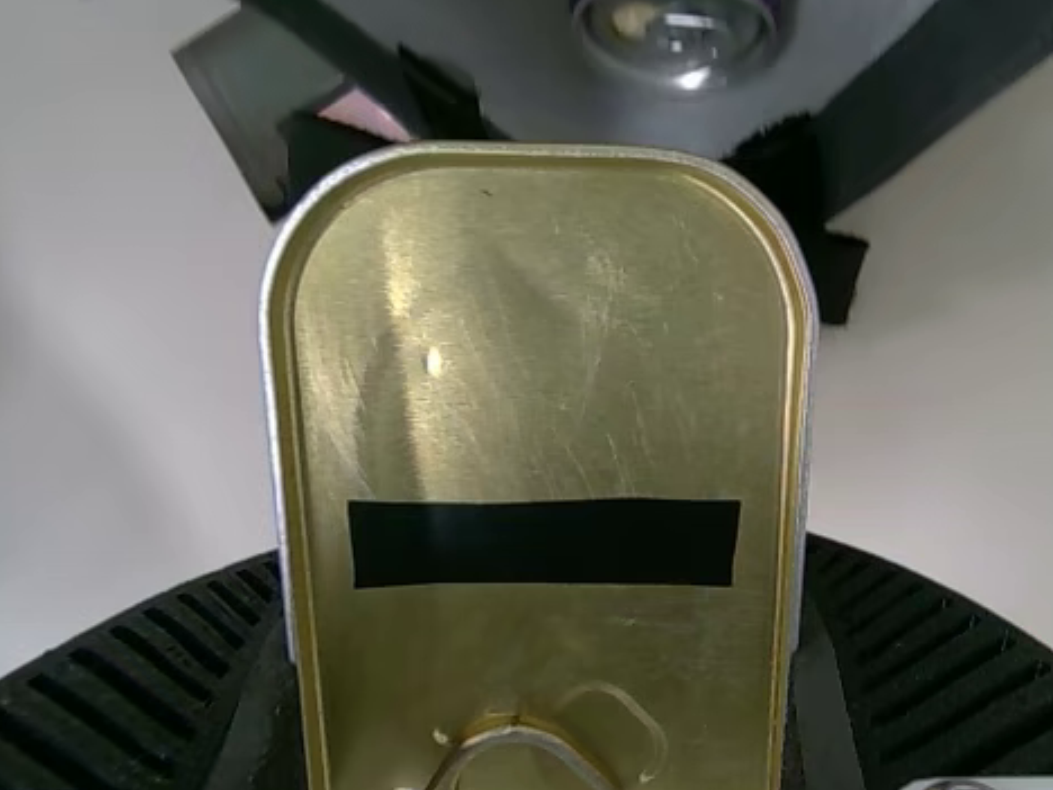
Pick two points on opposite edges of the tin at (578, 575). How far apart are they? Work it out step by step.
Actual size ≈ 5.3 cm
Edge pixels: (286, 575), (797, 575)
Size in the image = 797 − 286 = 511 px
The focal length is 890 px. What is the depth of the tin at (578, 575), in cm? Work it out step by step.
Depth = focal length × actual size / size in the image = 890 × 5.3 / 511 = 9.2 cm
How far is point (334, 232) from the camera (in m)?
0.085
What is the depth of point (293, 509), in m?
0.089
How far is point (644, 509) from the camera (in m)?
0.091
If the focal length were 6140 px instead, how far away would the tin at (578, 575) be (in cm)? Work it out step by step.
Depth = focal length × actual size / size in the image = 6140 × 5.3 / 511 = 63.7 cm
